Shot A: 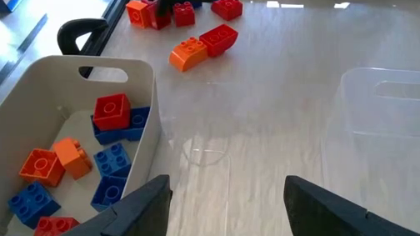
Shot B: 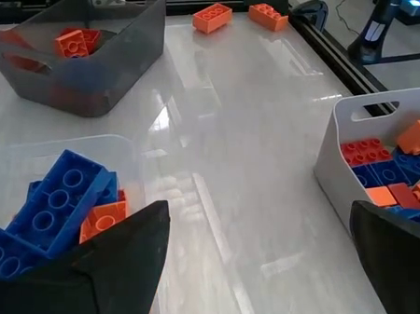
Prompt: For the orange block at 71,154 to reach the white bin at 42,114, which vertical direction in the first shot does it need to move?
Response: Up

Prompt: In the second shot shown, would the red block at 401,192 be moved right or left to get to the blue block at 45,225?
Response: Left

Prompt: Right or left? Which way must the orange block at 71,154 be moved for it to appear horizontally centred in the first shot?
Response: Right

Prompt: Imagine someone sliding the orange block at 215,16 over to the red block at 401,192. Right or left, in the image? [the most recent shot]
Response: Right

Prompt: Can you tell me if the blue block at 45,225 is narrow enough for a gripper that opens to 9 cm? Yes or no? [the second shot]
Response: Yes

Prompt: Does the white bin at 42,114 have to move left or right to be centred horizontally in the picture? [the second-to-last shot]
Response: Right

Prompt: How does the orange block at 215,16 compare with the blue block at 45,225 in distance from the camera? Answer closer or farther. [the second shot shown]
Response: Farther

